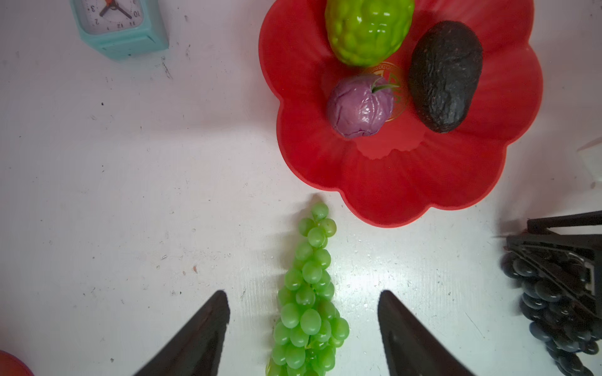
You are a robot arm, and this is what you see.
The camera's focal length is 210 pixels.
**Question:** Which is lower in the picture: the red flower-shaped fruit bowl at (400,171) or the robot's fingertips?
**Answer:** the robot's fingertips

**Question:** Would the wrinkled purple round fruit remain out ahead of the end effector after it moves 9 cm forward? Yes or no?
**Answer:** yes

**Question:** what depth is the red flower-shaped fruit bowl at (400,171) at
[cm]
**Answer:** 22.6 cm

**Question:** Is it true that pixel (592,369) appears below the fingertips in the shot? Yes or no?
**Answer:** yes

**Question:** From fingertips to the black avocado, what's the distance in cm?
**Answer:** 21.2 cm

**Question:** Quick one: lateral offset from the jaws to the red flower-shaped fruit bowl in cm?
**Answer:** right: 10.6 cm

